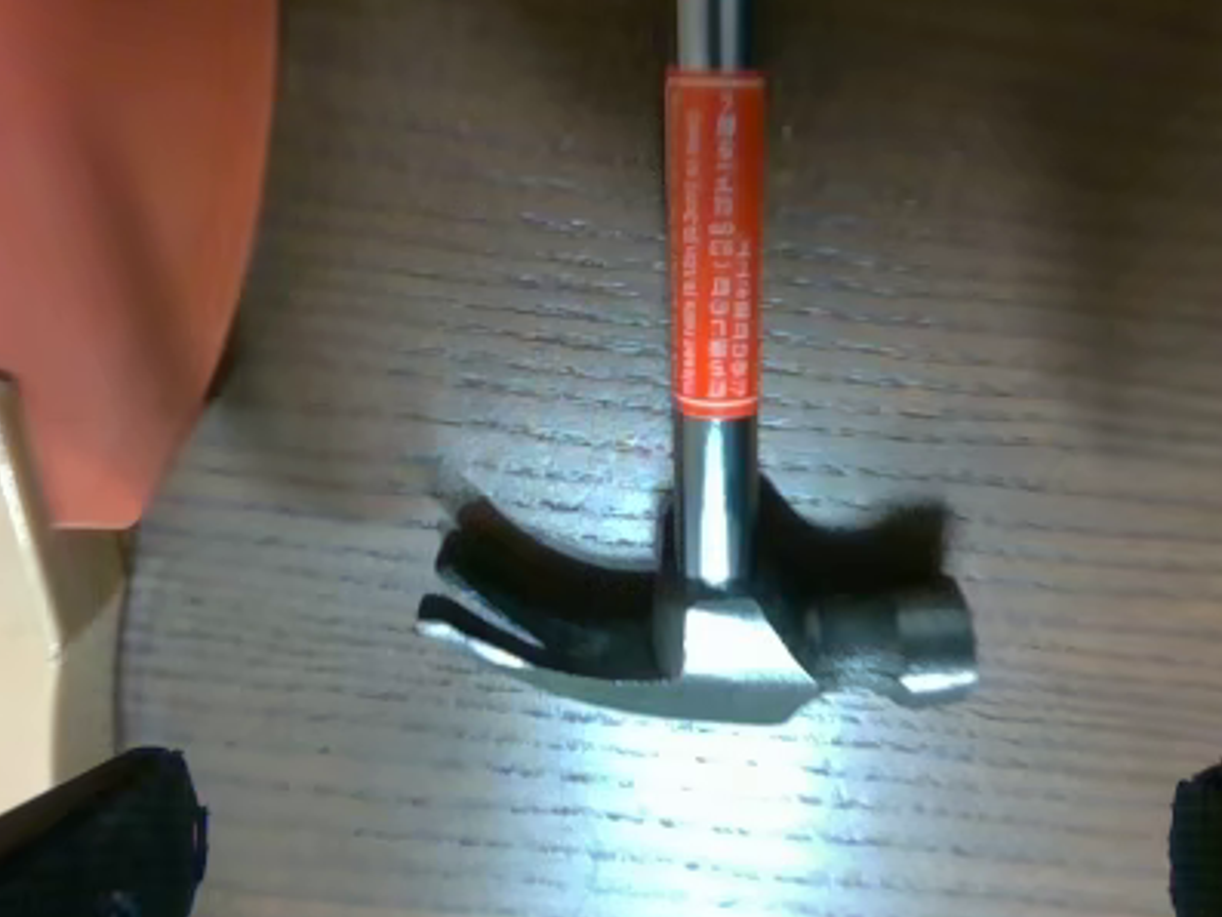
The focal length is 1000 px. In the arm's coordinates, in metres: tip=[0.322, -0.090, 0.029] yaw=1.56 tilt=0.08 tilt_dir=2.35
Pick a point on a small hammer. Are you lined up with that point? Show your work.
Small hammer: at (789, 610)
Where the gripper would land: (670, 655)
Offset right in the picture ≈ 0.015 m
Offset up in the picture ≈ 0.004 m
Picture right, in the arm's axes = (cos(yaw), sin(yaw)) = (cos(1.56), sin(1.56)) = (0.011, 1.000)
Picture up, in the arm's axes = (-sin(yaw), cos(yaw)) = (-1.000, 0.011)
Move = offset right × picture right + offset up × picture up = 0.015 × (0.011, 1.000) + 0.004 × (-1.000, 0.011) = (-0.004, 0.015) m
New position = tip + move = (0.322, -0.090) + (-0.004, 0.015) = (0.318, -0.075) m
Length of the move = √((-0.004)² + 0.015²) = 0.016 m
Lined up (within 0.02 m)? 0.016 < 0.02, so yes
